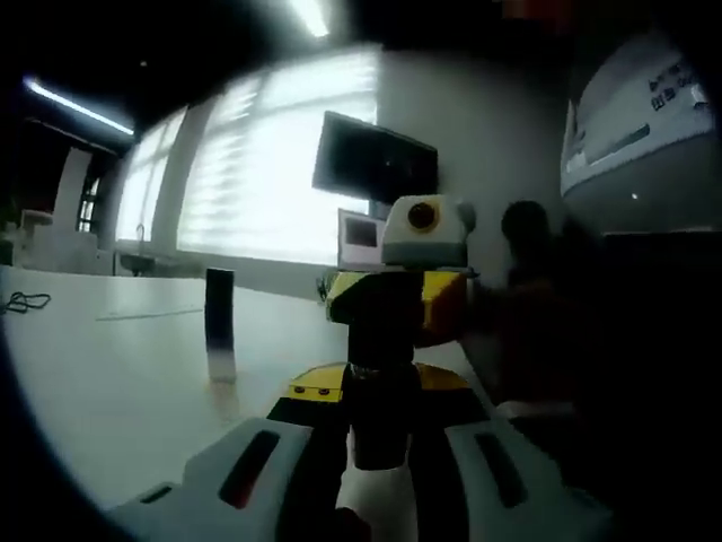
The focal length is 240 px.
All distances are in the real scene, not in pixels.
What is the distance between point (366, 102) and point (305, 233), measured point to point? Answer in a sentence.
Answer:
That's roughly 1.00 m.
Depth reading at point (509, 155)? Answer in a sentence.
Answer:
It's roughly 1.14 m from the lens.
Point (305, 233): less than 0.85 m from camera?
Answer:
Nope.
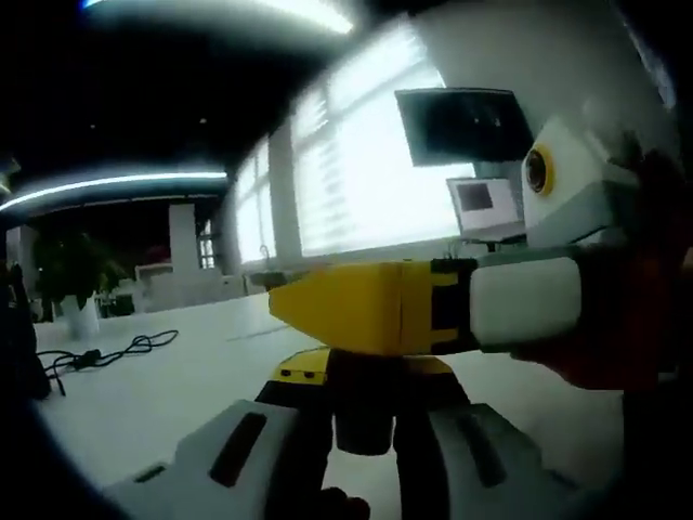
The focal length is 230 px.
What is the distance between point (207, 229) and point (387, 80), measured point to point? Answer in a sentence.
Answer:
That's roughly 5.22 m.
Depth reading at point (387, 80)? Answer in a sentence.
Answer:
It's roughly 1.43 m from the lens.
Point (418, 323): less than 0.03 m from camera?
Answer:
Nope.
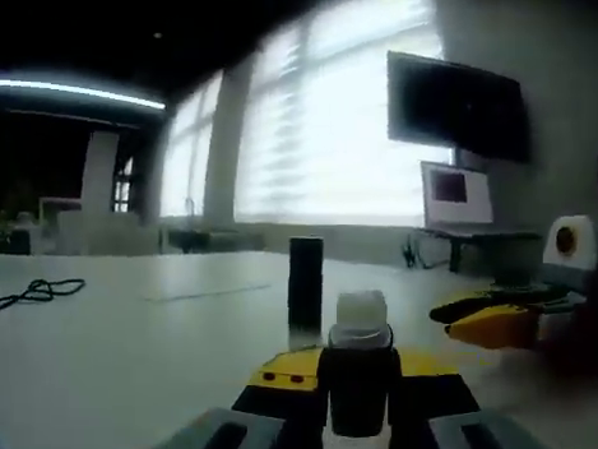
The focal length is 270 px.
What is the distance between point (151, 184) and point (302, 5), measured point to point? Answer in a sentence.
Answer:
That's roughly 3.88 m.
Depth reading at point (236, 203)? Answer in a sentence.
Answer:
It's roughly 2.36 m from the lens.
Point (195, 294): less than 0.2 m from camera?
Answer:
Nope.
